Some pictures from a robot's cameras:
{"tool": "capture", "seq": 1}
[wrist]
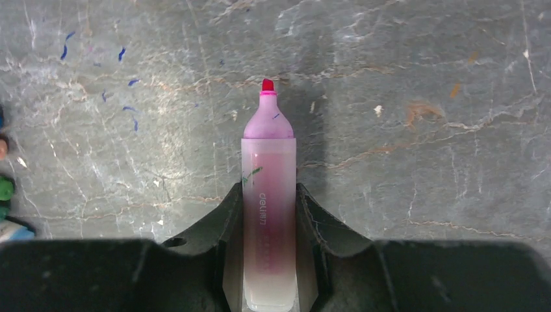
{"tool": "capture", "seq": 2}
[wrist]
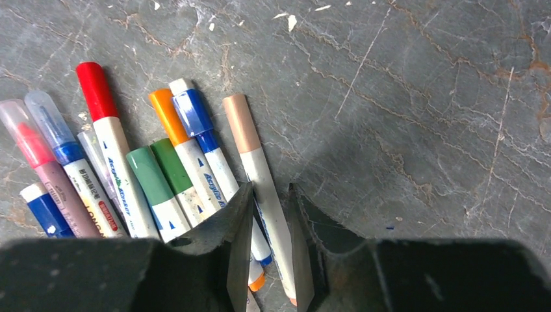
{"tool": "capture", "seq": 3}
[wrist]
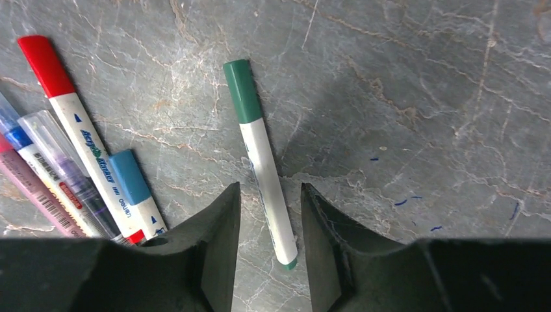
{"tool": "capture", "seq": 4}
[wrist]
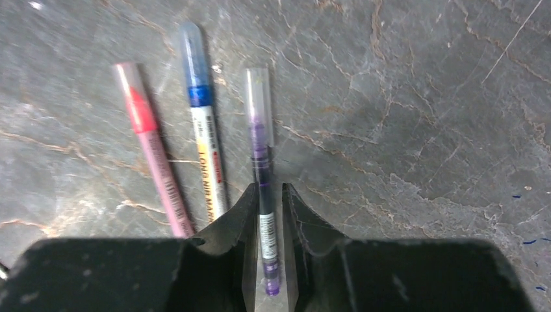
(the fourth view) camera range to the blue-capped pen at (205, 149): 6.2 inches
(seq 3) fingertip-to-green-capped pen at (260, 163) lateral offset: Left by 0.2 inches
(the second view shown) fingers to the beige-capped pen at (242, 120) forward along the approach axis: 1.1 inches
